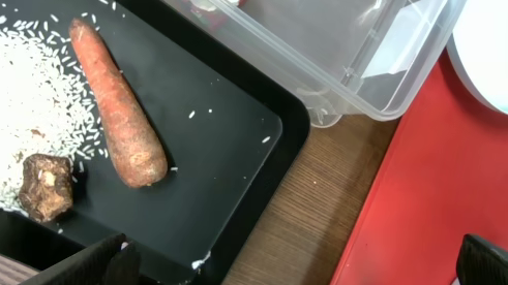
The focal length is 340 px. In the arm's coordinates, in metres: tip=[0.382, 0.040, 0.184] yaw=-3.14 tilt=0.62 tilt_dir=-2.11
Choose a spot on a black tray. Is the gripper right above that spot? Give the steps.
Black tray: at (225, 203)
Where the gripper would land: (214, 187)
Offset right in the image ≈ 0.009 m
Offset up in the image ≈ -0.014 m
Image right, in the arm's axes = (cos(yaw), sin(yaw)) = (cos(-3.14), sin(-3.14)) = (-1.000, -0.002)
Image up, in the arm's axes = (-sin(yaw), cos(yaw)) = (0.002, -1.000)
Move = offset right · image right + offset up · image up = 0.009 · (-1.000, -0.002) + (-0.014) · (0.002, -1.000) = (-0.009, 0.014) m
Target = tip + move = (0.382, 0.040) + (-0.009, 0.014) = (0.373, 0.054) m
Length of the move = √((-0.009)² + 0.014²) = 0.017 m
Lined up (within 0.02 m)? 0.017 < 0.02, so yes
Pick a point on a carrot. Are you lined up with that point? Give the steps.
Carrot: at (116, 116)
Where the gripper would land: (214, 187)
Offset right in the image ≈ -0.071 m
Offset up in the image ≈ 0.053 m
Image right, in the arm's axes = (cos(yaw), sin(yaw)) = (cos(-3.14), sin(-3.14)) = (-1.000, -0.002)
Image up, in the arm's axes = (-sin(yaw), cos(yaw)) = (0.002, -1.000)
Move = offset right · image right + offset up · image up = -0.071 · (-1.000, -0.002) + 0.053 · (0.002, -1.000) = (0.071, -0.053) m
Target = tip + move = (0.382, 0.040) + (0.071, -0.053) = (0.453, -0.013) m
Length of the move = √(0.071² + (-0.053)²) = 0.089 m
Lined up (within 0.02 m)? 0.089 ≥ 0.02, so no
